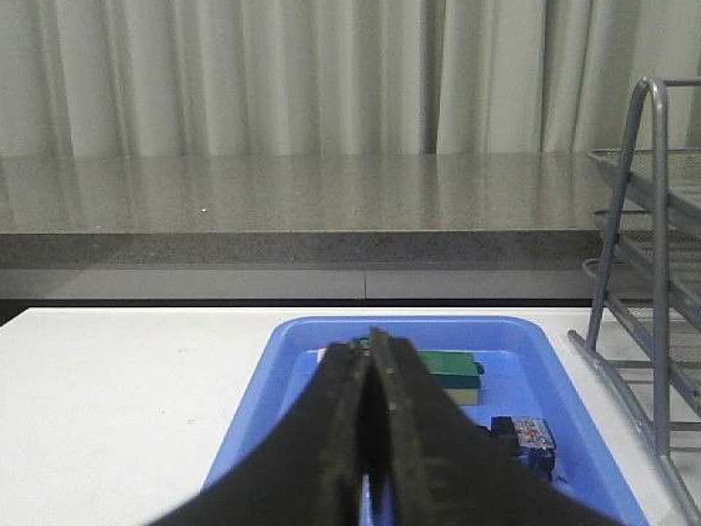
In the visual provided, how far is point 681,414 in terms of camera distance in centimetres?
48.2

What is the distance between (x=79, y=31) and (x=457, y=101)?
2.506 feet

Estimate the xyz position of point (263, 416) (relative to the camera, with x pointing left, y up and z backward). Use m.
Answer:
(0.069, -0.121, -0.493)

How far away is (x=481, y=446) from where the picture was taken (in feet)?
0.259

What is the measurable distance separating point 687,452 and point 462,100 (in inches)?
33.86

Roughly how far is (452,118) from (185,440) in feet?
2.876

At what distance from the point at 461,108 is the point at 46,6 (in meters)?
0.847

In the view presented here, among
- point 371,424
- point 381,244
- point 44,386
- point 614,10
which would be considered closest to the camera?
point 371,424

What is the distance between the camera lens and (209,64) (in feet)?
3.926

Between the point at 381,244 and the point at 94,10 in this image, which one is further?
the point at 94,10

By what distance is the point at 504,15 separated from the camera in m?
1.114

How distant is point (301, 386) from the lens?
1.870ft

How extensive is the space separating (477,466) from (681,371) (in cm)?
42.1

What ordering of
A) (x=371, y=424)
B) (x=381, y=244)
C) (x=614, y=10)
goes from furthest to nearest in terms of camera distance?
1. (x=614, y=10)
2. (x=381, y=244)
3. (x=371, y=424)

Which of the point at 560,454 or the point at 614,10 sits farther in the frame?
the point at 614,10

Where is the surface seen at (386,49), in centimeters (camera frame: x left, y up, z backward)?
(-7.0, 41.5, -117.4)

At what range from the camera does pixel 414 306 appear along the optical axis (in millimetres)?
754

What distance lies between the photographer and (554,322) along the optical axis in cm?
68.7

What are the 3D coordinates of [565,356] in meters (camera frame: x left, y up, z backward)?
(-0.215, -0.094, -0.614)

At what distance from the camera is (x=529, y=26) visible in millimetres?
1118

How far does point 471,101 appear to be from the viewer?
119.7 centimetres

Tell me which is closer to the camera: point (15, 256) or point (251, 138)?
point (15, 256)

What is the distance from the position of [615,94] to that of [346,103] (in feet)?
1.716
